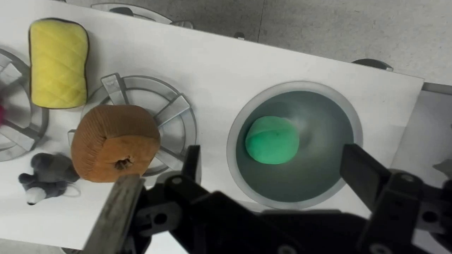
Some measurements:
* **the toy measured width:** 7 cm
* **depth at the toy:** 30 cm
